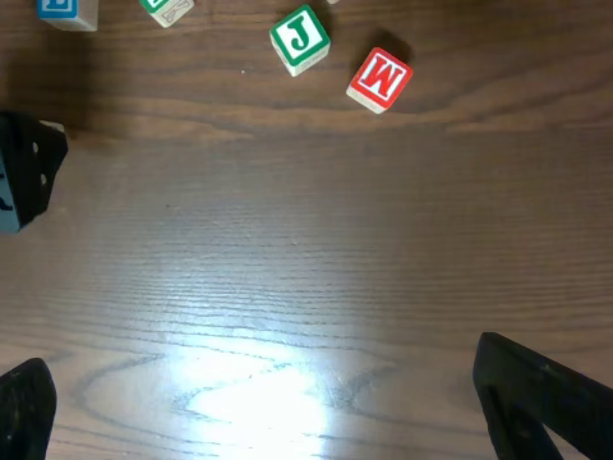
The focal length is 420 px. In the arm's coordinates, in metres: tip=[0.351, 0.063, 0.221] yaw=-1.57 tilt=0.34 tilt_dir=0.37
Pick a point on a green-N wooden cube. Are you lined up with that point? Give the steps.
Green-N wooden cube: pixel (299, 37)
Spot straight below the gripper: (287, 241)
Gap right in the picture: about 0.006 m
Gap up in the picture: about 0.140 m
Picture right, in the arm's axes = (cos(yaw), sin(yaw)) = (cos(-1.57), sin(-1.57)) = (0.001, -1.000)
Picture up, in the arm's axes = (-sin(yaw), cos(yaw)) = (1.000, 0.001)
Move = gap right * picture right + gap up * picture up = 0.006 * (0.001, -1.000) + 0.140 * (1.000, 0.001) = (0.140, -0.006) m
Target = tip + move = (0.351, 0.063) + (0.140, -0.006) = (0.491, 0.057) m
Length of the move = sqrt(0.140^2 + (-0.006)^2) = 0.140 m
Lined up (within 0.02 m)? 0.140 >= 0.02, so no
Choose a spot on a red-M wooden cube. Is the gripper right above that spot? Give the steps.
Red-M wooden cube: pixel (382, 78)
Spot straight below the gripper: (287, 241)
Gap right in the picture: about 0.060 m
Gap up in the picture: about 0.113 m
Picture right, in the arm's axes = (cos(yaw), sin(yaw)) = (cos(-1.57), sin(-1.57)) = (0.001, -1.000)
Picture up, in the arm's axes = (-sin(yaw), cos(yaw)) = (1.000, 0.001)
Move = gap right * picture right + gap up * picture up = 0.060 * (0.001, -1.000) + 0.113 * (1.000, 0.001) = (0.113, -0.060) m
Target = tip + move = (0.351, 0.063) + (0.113, -0.060) = (0.464, 0.003) m
Length of the move = sqrt(0.113^2 + (-0.060)^2) = 0.128 m
Lined up (within 0.02 m)? 0.128 >= 0.02, so no
